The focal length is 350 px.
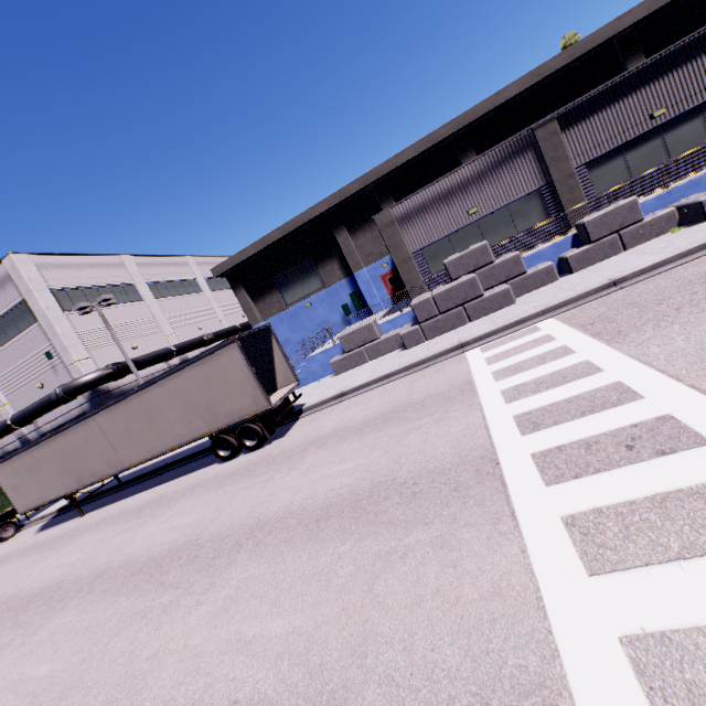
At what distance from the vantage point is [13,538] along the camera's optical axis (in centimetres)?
1923

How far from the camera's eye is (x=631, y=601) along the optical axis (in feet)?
9.78

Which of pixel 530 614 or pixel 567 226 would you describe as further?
pixel 567 226

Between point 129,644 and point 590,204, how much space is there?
2130cm

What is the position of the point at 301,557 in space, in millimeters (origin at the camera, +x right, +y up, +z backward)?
(-826, -3295, -5684)

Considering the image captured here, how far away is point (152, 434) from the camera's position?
13.9 m

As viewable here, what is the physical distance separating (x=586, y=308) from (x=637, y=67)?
12.1m

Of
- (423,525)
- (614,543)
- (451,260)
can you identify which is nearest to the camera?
(614,543)

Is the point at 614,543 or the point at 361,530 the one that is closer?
the point at 614,543

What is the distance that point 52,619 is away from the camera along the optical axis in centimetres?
780

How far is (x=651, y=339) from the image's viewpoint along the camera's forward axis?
7031mm

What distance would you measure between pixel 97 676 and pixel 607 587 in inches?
276

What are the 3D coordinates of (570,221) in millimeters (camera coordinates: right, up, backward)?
(10097, 6109, -16359)

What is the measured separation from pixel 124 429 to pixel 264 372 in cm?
590

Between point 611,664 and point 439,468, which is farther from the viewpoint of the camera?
point 439,468

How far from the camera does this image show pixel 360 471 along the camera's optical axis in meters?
7.55

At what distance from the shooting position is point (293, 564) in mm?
5617

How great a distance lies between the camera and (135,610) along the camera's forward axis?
6.54 meters

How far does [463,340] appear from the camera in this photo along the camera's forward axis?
1272 cm

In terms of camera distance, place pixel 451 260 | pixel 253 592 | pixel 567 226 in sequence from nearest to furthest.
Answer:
pixel 253 592
pixel 451 260
pixel 567 226

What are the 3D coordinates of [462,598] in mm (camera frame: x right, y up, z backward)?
(1158, -2590, -3725)

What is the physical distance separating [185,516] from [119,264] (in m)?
26.6

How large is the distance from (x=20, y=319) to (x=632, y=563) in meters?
31.7
